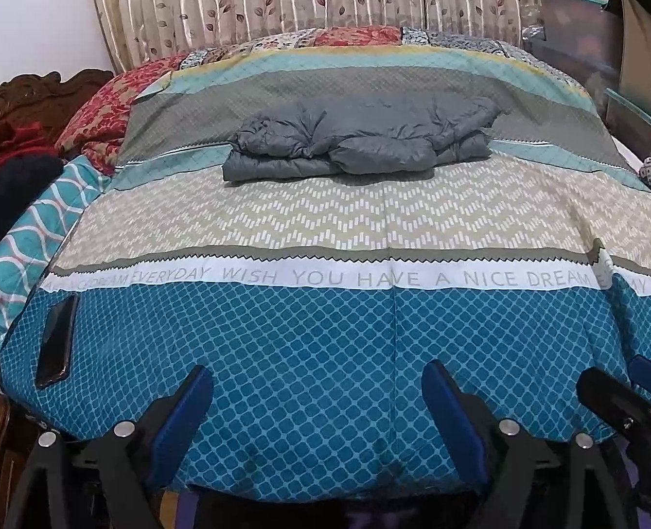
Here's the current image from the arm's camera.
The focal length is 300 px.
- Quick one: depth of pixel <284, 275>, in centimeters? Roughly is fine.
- 32 cm
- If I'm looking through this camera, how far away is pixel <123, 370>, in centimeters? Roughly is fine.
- 25 cm
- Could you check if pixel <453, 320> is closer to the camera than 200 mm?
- no
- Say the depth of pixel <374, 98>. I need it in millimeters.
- 494 mm
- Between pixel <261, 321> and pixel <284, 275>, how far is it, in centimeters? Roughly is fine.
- 6 cm
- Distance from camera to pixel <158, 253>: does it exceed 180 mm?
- yes
